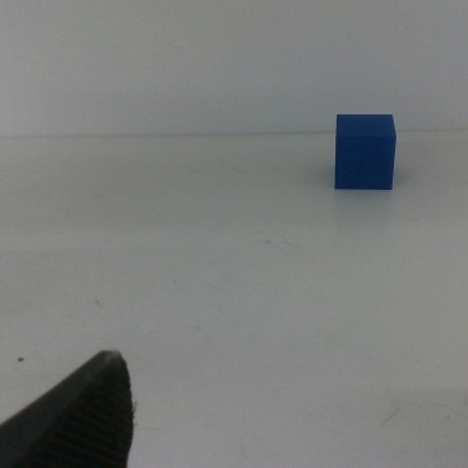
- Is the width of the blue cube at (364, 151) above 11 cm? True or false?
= False
